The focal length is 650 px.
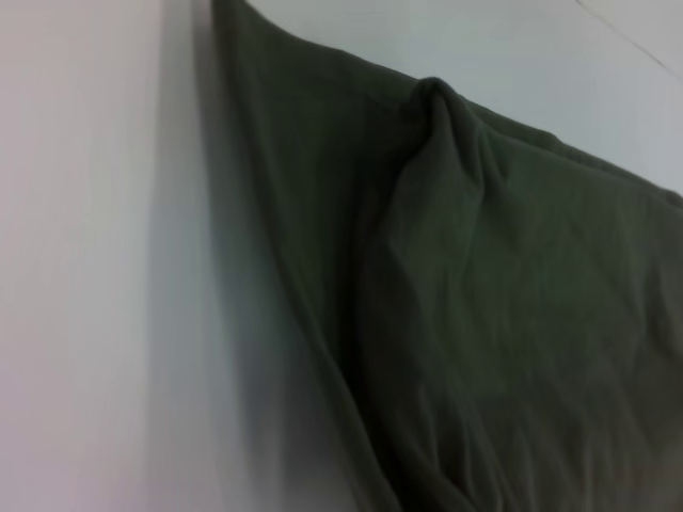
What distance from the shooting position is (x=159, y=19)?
0.746 feet

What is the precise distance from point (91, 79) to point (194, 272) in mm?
69

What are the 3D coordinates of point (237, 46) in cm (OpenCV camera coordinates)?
(-3.7, -8.1, 24.6)

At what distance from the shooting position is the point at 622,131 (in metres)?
0.434

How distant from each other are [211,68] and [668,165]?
0.365 m

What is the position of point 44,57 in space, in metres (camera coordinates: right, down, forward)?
(-0.088, -0.062, 0.199)

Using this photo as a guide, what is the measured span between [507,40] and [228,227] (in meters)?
0.228

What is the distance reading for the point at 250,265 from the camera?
228 mm

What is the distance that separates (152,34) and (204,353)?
0.110 m

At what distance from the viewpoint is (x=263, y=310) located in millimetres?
227

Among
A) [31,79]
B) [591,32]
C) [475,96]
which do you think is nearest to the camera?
[31,79]

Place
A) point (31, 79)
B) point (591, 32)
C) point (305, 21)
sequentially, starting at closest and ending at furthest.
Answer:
point (31, 79) < point (305, 21) < point (591, 32)

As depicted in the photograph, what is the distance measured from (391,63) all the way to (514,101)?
0.095m

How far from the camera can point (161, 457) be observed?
19.2 centimetres

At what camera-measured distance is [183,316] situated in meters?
0.207

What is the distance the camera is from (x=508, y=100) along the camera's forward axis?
1.166ft

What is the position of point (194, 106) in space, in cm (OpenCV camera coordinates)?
(-4.9, -5.4, 22.9)

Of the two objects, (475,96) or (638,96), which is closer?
(475,96)

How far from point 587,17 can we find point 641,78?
0.070 metres

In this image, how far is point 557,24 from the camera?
0.415 meters

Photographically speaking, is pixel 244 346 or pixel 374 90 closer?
pixel 244 346

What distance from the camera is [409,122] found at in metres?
0.297

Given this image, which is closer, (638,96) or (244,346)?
(244,346)
